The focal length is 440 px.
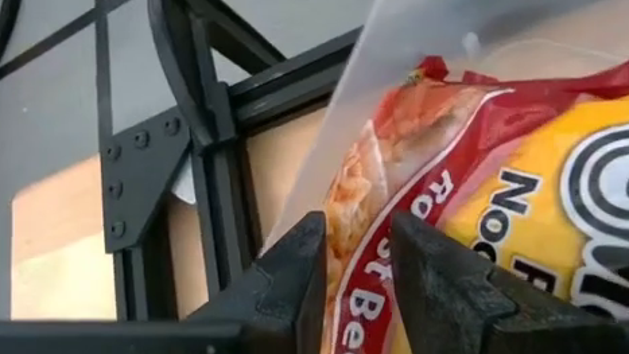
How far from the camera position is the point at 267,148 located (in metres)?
0.208

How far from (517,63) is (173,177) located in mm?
156

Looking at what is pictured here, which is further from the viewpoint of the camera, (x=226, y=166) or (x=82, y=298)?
(x=82, y=298)

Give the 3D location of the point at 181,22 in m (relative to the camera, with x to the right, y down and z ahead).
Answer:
(-0.061, -0.071, 0.198)

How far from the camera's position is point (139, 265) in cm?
20.8

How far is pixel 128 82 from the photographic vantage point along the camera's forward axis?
1478mm

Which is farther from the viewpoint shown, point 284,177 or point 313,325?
point 284,177

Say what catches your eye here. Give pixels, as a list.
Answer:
- red-and-yellow packet [532,210]

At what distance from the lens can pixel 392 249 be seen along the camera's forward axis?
10.2 cm

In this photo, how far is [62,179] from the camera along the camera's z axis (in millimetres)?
270

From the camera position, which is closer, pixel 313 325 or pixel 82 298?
pixel 313 325

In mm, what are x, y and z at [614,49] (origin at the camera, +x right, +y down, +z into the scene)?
(105, -45, 149)

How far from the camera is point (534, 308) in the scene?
6.0cm

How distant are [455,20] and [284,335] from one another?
14.7 centimetres

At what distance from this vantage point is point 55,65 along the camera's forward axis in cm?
168.8

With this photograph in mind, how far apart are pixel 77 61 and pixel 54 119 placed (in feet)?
0.767

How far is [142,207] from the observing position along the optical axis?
207mm
